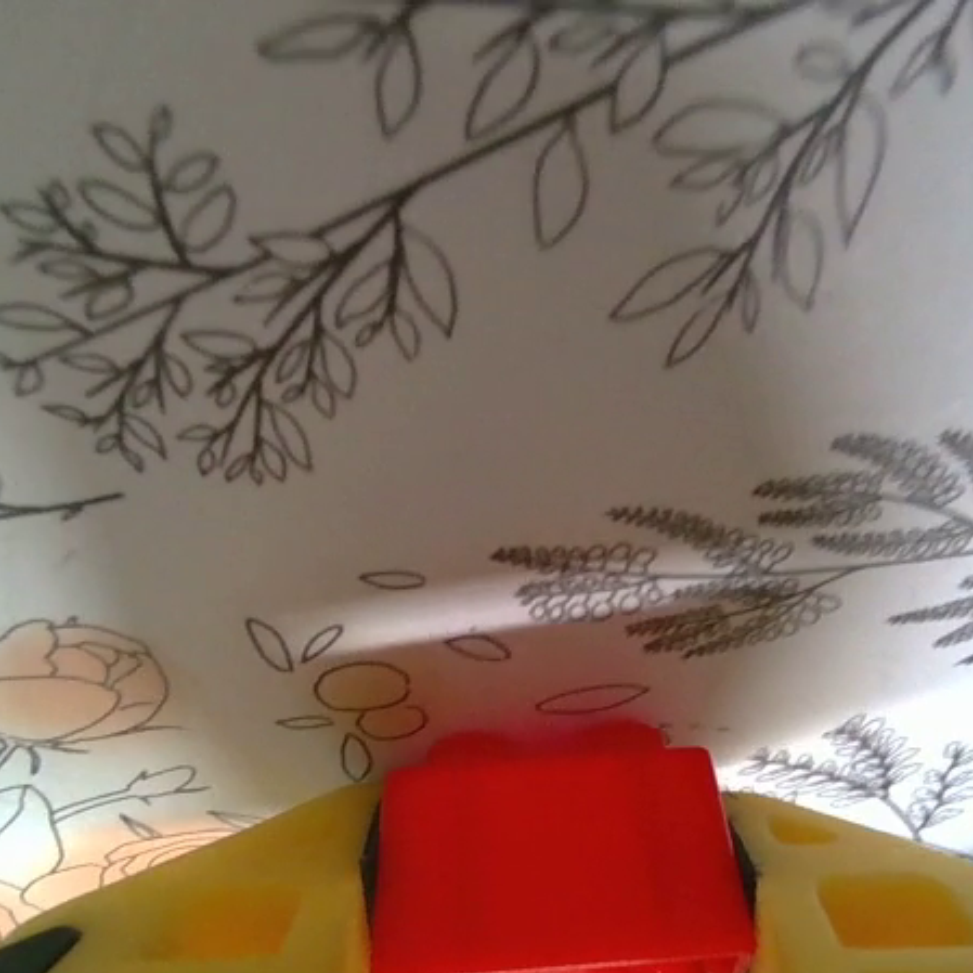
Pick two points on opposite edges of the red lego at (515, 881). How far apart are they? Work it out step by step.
Real size: about 3.3 cm
Edge pixels: (378, 881), (742, 881)
Size in the image = 742 - 378 = 364 px
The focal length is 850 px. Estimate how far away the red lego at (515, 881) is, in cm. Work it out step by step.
Depth = focal length * real size / size in the image = 850 * 3.3 / 364 = 7.7 cm
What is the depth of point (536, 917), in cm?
7.3
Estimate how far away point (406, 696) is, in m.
0.08
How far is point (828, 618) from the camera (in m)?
0.08
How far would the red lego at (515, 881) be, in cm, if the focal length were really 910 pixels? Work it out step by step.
Depth = focal length * real size / size in the image = 910 * 3.3 / 364 = 8.2 cm
